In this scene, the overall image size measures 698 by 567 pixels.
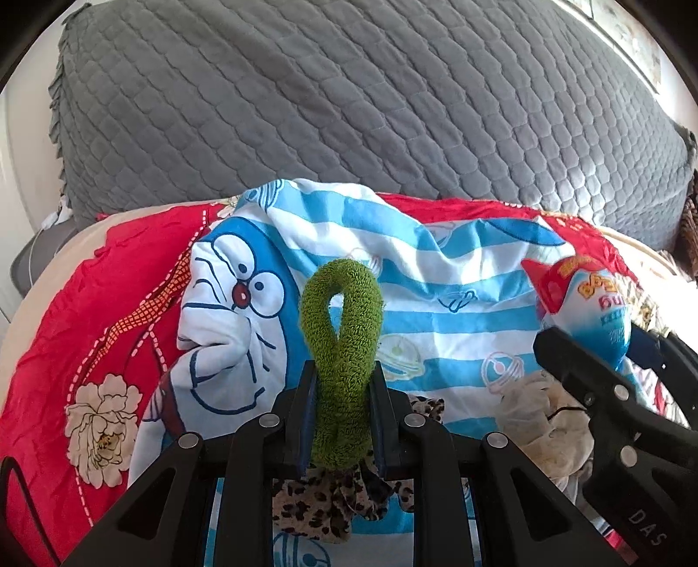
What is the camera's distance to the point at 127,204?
37.2 centimetres

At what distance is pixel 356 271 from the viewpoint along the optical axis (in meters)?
0.12

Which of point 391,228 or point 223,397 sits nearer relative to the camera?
point 223,397

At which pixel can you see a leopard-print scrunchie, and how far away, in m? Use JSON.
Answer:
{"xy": [332, 506], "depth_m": 0.091}

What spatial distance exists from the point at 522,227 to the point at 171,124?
497mm

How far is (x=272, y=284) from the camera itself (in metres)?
0.19

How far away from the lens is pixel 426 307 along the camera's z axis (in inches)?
7.95

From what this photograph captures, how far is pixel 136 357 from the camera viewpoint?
16.1cm

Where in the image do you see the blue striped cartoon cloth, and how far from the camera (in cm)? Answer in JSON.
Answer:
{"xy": [436, 279], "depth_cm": 18.5}

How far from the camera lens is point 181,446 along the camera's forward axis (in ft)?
0.20

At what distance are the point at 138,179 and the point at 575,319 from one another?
587mm

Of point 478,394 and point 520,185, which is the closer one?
point 478,394

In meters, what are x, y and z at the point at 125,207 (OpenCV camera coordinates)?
(-0.429, -0.178, 0.374)

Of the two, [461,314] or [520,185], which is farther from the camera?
[520,185]

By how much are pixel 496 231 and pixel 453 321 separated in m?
0.08

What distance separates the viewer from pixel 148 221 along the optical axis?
0.904 ft

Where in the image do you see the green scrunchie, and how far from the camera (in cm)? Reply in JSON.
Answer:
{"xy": [341, 362], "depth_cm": 10.5}

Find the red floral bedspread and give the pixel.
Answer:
(96,305)

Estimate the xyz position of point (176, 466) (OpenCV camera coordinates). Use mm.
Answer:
(-46, 46, 53)

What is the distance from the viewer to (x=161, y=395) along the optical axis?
4.01 inches

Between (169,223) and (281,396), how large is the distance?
0.974 ft
